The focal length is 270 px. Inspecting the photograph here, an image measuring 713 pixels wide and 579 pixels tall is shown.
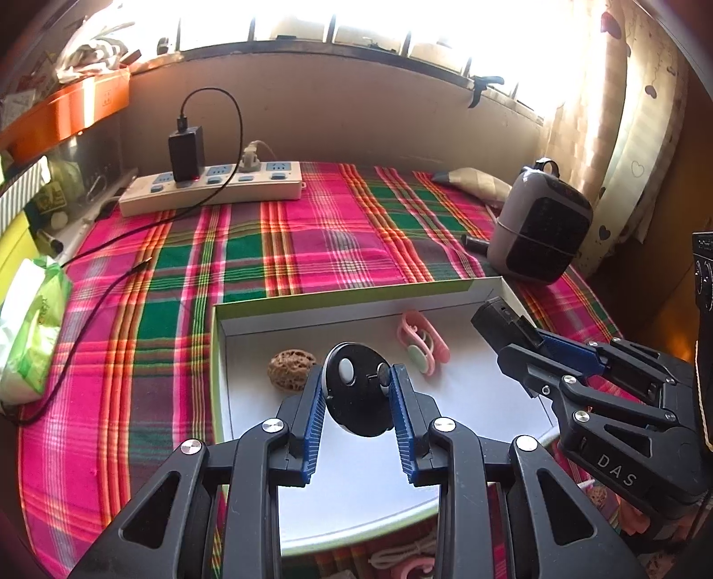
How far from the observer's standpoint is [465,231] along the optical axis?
35.5 cm

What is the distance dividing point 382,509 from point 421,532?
0.030 m

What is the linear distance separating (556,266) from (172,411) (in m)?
0.400

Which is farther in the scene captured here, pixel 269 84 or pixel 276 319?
pixel 269 84

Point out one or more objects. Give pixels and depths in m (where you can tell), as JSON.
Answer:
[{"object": "pink clip", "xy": [421, 340], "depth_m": 0.189}, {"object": "white tray", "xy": [338, 311], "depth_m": 0.198}, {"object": "white button", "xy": [358, 392], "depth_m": 0.107}, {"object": "walnut", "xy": [292, 369], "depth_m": 0.148}, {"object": "plaid tablecloth", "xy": [311, 232], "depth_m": 0.275}, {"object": "tissue pack", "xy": [31, 321]}]

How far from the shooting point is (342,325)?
207 mm

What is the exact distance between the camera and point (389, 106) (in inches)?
16.53

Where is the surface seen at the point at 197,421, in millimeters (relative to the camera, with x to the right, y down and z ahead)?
(-100, 75, 141)

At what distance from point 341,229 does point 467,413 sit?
22.1 cm

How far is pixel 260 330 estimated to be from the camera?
18.8 centimetres

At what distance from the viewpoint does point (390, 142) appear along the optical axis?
1.573ft

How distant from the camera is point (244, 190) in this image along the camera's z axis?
0.968ft

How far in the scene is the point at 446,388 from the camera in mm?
188

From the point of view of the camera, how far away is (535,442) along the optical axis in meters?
0.063

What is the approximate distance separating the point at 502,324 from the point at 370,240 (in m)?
0.177

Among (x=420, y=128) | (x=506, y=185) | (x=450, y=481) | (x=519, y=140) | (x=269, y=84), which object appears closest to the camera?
(x=450, y=481)

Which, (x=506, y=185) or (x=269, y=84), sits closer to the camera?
(x=269, y=84)

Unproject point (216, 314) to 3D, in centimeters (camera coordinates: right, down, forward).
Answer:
(-9.0, 0.7, 16.0)
